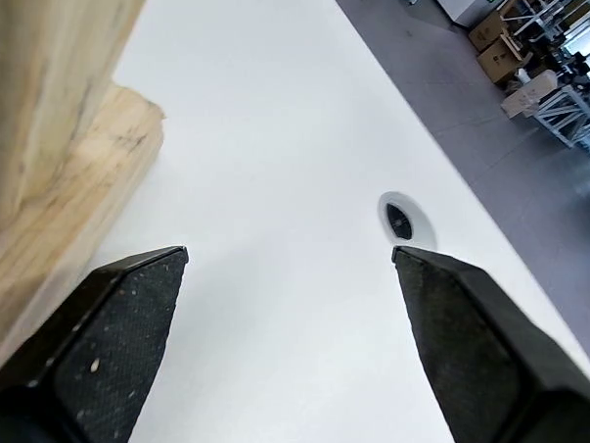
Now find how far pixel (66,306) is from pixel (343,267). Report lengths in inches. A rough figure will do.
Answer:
5 inches
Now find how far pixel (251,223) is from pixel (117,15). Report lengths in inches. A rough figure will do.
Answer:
4 inches
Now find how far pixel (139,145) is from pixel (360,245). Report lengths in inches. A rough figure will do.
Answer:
5 inches
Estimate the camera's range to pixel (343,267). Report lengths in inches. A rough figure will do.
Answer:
6 inches
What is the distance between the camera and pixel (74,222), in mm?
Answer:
82 millimeters
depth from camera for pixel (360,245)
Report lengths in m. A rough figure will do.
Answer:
0.18 meters
